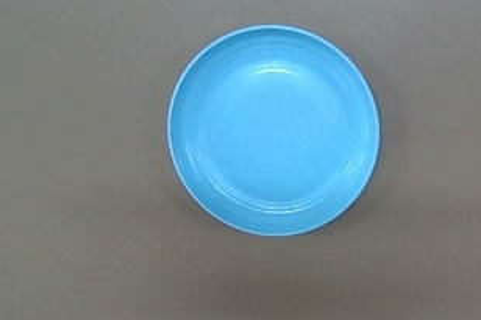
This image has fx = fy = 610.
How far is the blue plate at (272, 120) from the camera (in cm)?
57.5
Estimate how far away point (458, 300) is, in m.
0.64
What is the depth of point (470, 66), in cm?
57.4
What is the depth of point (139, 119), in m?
0.59
